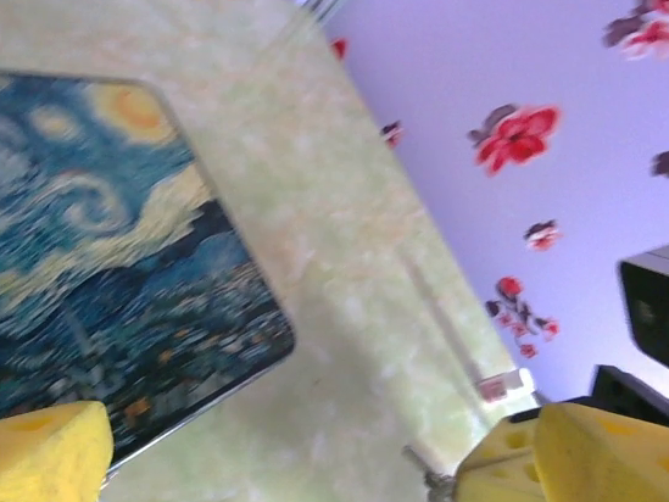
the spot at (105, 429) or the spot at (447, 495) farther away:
The spot at (447, 495)
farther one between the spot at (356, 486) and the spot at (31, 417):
The spot at (356, 486)
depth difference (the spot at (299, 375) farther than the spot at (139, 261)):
151 mm
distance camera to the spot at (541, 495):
161 mm
